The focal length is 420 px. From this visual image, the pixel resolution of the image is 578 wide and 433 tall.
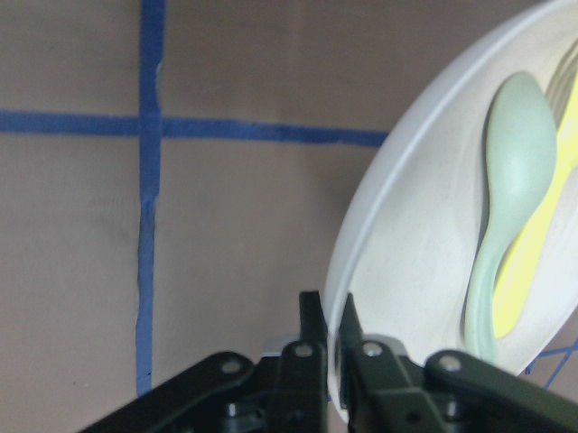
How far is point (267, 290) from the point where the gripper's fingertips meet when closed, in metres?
0.13

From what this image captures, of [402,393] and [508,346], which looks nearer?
[402,393]

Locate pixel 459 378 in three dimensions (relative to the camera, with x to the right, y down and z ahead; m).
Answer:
(0.038, 0.038, 0.098)

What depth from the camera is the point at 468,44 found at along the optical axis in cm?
24.2

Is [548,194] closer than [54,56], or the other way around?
[54,56]

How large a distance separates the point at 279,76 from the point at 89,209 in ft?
0.39

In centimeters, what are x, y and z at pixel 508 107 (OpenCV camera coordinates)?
(8.2, -4.2, 16.4)

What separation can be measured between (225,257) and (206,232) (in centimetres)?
2.3

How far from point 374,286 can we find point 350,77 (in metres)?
0.12

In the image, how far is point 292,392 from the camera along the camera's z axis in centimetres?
8.8

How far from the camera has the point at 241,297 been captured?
28.4 cm

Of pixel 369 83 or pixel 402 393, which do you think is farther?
pixel 369 83

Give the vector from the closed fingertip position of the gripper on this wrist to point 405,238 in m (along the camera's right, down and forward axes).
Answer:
(0.033, -0.029, 0.012)

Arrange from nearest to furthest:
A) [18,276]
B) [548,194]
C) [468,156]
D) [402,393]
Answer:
[402,393], [468,156], [548,194], [18,276]

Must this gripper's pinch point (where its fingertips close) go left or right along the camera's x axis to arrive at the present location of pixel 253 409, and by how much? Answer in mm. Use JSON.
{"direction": "left", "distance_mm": 20}

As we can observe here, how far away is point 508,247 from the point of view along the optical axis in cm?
21.3

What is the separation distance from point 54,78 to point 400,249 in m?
0.16

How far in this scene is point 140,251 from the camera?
9.43 inches

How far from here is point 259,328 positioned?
12.05 inches

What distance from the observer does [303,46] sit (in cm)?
21.0

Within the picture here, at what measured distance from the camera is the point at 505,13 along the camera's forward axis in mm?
240

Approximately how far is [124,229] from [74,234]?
0.96 inches

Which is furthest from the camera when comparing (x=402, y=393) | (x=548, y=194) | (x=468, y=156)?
(x=548, y=194)

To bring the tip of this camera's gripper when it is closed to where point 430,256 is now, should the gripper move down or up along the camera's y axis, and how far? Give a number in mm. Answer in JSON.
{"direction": "up", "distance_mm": 20}

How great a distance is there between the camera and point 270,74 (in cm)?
21.2

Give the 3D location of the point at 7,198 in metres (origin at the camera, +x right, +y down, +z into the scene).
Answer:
(-0.137, -0.008, 0.200)

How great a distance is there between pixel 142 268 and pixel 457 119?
0.19 m
